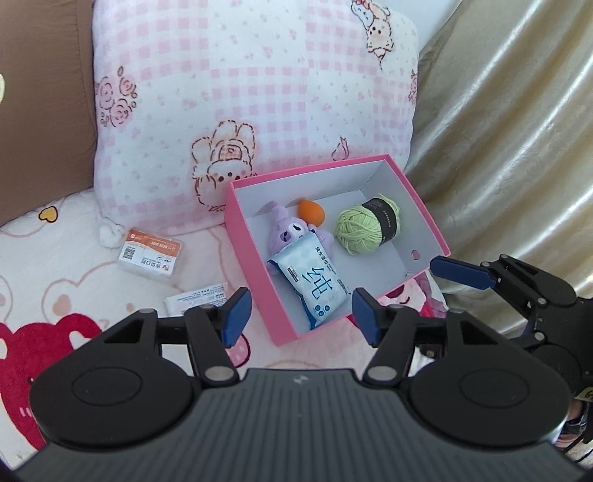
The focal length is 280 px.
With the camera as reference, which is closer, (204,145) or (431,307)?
(204,145)

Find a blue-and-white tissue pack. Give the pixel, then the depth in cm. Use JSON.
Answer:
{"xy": [315, 286], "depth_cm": 37.9}

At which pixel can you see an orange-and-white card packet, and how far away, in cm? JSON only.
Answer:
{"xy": [150, 258], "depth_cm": 32.5}

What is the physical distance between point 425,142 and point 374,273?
479 millimetres

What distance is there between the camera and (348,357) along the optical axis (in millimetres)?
373

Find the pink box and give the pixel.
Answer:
[252,274]

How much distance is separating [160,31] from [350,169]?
0.352 m

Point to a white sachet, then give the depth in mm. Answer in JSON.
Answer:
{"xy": [196, 297], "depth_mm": 336}

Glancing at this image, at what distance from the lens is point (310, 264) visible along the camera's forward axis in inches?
15.12

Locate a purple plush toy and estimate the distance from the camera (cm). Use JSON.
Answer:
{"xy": [291, 232], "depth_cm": 40.3}

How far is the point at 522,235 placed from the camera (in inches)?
19.45

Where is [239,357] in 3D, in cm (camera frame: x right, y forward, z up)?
(-7.8, 33.0, -16.8)

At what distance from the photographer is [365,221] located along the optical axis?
41.5cm

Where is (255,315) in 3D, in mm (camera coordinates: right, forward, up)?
(-61, 368, -120)

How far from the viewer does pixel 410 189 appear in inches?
17.09

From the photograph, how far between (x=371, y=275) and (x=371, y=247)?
2.20 inches

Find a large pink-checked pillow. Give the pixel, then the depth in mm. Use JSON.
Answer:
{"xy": [252, 93], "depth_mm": 346}

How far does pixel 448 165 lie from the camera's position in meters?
0.711

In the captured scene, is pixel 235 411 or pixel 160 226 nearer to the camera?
pixel 235 411

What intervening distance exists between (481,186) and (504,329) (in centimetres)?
39.1

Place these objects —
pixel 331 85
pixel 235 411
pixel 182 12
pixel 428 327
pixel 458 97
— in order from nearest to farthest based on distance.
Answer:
pixel 235 411 → pixel 428 327 → pixel 182 12 → pixel 331 85 → pixel 458 97

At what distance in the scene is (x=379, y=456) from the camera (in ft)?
0.118

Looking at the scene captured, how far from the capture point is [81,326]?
0.878 feet
